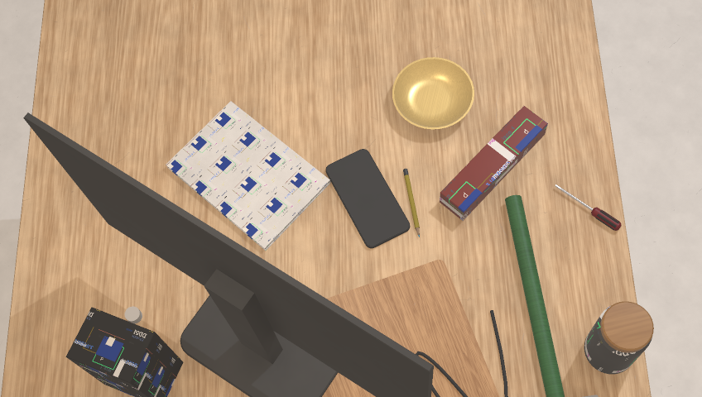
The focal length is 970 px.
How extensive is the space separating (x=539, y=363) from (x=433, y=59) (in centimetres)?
50.0

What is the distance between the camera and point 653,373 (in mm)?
2044

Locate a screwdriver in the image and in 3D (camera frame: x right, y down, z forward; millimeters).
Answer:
(598,213), at (363, 22, 1419)

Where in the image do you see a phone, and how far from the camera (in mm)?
(367,198), 1457 mm

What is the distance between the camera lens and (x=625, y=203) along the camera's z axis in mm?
2195

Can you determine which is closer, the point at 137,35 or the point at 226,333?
the point at 226,333

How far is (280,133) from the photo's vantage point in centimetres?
151.7

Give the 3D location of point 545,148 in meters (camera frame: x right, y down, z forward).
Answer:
(0.296, -0.076, 1.481)

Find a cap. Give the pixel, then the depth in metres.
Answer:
[133,314], 1.401 metres

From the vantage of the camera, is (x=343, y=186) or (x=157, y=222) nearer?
(x=157, y=222)

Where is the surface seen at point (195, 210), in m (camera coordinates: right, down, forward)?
(-0.236, 0.018, 1.475)

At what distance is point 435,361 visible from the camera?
136.3 cm

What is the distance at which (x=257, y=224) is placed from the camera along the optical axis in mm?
1448

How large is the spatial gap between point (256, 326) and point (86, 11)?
717 millimetres

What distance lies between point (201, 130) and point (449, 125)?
386 mm

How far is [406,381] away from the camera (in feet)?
3.41

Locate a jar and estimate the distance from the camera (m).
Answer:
[618,337], 1.230 m

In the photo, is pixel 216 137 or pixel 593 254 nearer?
pixel 593 254

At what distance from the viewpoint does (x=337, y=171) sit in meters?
1.48

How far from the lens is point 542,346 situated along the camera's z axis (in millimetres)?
1338
